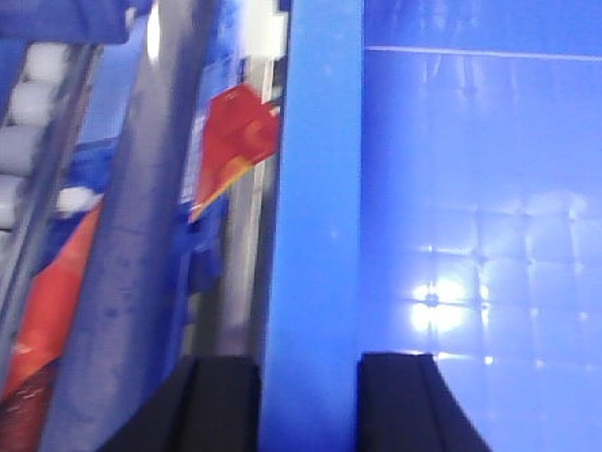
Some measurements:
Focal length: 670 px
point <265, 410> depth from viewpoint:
10.6 centimeters
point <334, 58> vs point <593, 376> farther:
point <593, 376>
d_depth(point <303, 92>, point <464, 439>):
6.0 centimeters
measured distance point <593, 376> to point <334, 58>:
18.5 centimeters
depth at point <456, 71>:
33.5 centimeters
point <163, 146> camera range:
36.8 centimeters
